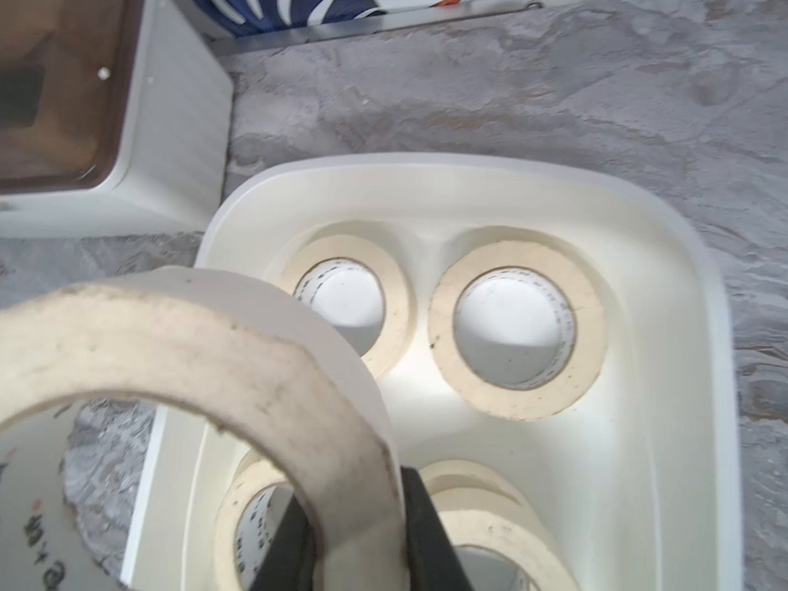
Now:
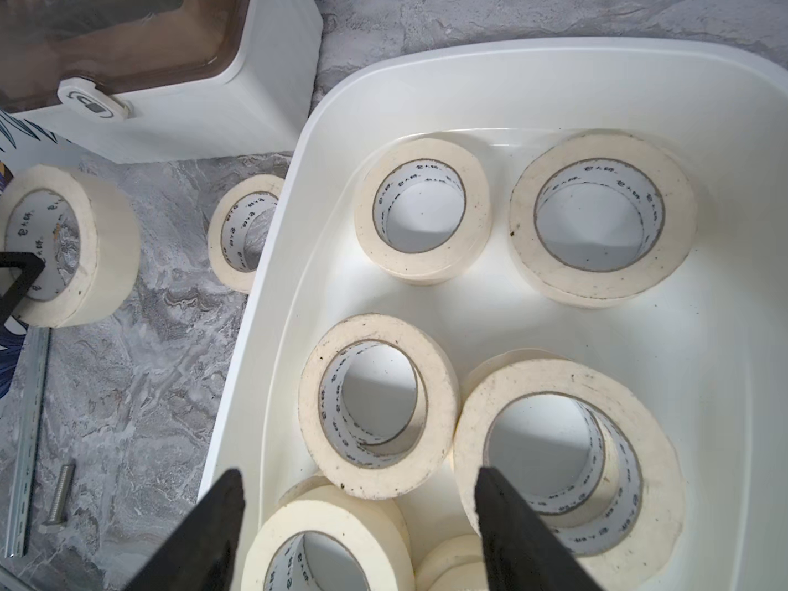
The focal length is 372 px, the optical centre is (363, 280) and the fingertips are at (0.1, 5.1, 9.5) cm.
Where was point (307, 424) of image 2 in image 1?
[224, 578]
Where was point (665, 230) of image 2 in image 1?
[578, 346]
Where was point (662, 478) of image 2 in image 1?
out of view
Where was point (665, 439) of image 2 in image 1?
out of view
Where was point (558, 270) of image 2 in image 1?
[478, 388]
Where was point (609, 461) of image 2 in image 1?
out of view
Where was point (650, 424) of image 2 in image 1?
[565, 580]
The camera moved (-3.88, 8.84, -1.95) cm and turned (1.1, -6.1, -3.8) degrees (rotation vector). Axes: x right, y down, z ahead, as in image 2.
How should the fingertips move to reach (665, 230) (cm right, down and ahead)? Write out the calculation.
In image 1: (578, 346)
Lens distortion: small
With the camera's turn undone = (578, 346) rotated by (-1.1, 6.1, 3.8) degrees = (630, 375)
Shift in y = 375 - 230 = 145 px
Pixels from centre = 375 - 280 = 95 px
Depth = (focal length * move down - pixels from centre * move ahead) / shift = (372 * 8.84 - 95 * (-1.95)) / 145 = (3288.48 - (-185.25)) / 145 = 3473.73 / 145 = 24.0 cm
Right of the camera ~ 19.6 cm
Down from the camera ~ -3.0 cm
From the fingertips = (right, down, depth) - fingertips = (19.6, -3.0, 24.0) - (0.1, 5.1, 9.5) = (19.5, -8.1, 14.5) cm
Would closing now pinch that exact spot? no
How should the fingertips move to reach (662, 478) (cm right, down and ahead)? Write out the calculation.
In image 1: out of view, so can't triangulate
Estimated depth ~ 19.6 cm
Right of the camera ~ 15.9 cm
Down from the camera ~ 9.8 cm
From the fingertips = (right, down, depth) - fingertips = (15.9, 9.8, 19.6) - (0.1, 5.1, 9.5) = (15.8, 4.7, 10.1) cm
Would closing now pinch that exact spot? no
